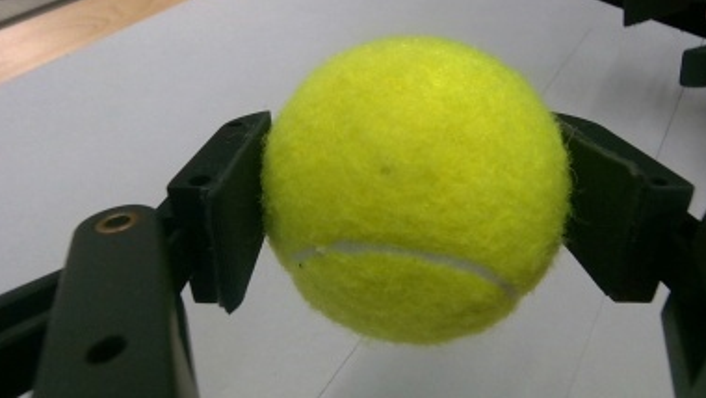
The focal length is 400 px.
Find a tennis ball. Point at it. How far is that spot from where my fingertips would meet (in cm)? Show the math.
Where the fingertips would meet: pixel (398, 157), depth ≈ 10.8 cm
Tennis ball: pixel (415, 179), depth ≈ 5.8 cm
Ahead = object depth - fingertip depth = 5.8 - 10.8 = -5.0 cm
Right of the fingertips ≈ 0.0 cm
Down from the fingertips ≈ 0.5 cm
Straight-line distance = √(ahead² + right² + down²) = √((-5.0)² + 0.0² + 0.5²) = 5.0 cm
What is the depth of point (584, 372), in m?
0.195
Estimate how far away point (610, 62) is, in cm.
36.3
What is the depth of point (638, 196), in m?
0.072
